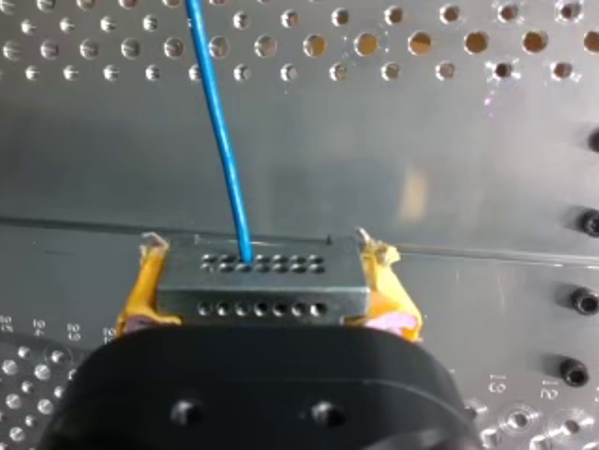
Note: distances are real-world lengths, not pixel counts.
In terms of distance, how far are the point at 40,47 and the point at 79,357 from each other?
15.1cm

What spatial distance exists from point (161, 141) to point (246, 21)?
6.3 centimetres

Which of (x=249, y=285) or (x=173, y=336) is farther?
(x=249, y=285)

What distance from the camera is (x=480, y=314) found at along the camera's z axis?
0.770ft

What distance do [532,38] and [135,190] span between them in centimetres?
17.4

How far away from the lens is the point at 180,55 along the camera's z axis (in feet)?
0.789

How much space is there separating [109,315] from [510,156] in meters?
0.195

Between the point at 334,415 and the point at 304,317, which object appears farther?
the point at 304,317

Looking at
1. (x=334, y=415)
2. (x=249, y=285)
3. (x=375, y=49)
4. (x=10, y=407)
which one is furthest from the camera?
(x=10, y=407)

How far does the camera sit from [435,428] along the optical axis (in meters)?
0.072

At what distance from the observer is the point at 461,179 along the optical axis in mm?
227

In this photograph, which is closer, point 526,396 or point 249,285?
point 249,285

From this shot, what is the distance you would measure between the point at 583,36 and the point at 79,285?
0.786ft

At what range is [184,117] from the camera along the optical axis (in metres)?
0.245

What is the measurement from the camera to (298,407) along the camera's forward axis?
7.3 centimetres

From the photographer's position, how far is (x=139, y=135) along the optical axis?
0.251 metres

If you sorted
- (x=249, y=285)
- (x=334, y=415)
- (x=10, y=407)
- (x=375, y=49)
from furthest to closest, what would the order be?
(x=10, y=407)
(x=375, y=49)
(x=249, y=285)
(x=334, y=415)

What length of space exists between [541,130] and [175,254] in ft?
0.519

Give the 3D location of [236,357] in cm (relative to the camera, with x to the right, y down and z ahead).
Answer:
(-0.9, 1.9, 8.0)

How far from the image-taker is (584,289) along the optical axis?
22.5 centimetres

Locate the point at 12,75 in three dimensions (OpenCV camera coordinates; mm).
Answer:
(-134, -69, 258)

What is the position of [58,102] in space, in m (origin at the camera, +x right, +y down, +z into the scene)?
(-0.111, -0.057, 0.256)

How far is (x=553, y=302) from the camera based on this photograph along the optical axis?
228 millimetres
